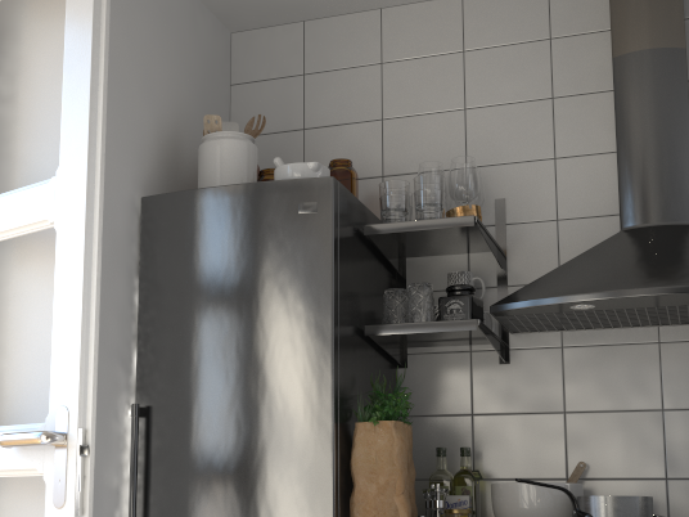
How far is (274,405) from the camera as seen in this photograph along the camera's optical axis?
292 cm

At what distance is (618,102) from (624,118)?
2.1 inches

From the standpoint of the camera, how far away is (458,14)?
3.75 meters

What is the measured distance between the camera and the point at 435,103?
12.2 feet

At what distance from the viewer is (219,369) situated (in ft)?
9.80

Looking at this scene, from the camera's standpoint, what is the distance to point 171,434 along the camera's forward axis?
2.99m

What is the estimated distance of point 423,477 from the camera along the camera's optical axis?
3.45m

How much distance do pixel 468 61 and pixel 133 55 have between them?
1094 millimetres

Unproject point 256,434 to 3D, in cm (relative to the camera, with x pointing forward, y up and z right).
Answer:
(292, -45, -23)

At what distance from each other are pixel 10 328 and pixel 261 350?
25.4 inches

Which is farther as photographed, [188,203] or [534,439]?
[534,439]

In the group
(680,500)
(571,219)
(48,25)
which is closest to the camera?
(48,25)

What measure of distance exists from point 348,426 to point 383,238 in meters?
0.63

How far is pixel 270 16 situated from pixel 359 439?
1.61m

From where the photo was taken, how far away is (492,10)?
372 cm

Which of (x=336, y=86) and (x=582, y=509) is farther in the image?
(x=336, y=86)

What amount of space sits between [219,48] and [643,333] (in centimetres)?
166

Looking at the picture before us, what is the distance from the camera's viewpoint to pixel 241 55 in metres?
3.96

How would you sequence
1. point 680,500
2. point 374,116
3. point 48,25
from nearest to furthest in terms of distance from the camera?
point 48,25 < point 680,500 < point 374,116

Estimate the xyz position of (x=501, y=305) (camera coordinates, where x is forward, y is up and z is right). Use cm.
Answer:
(311, -13, 42)

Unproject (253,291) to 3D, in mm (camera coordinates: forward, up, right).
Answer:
(3007, -87, -240)

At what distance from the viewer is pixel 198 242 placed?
3.09 meters
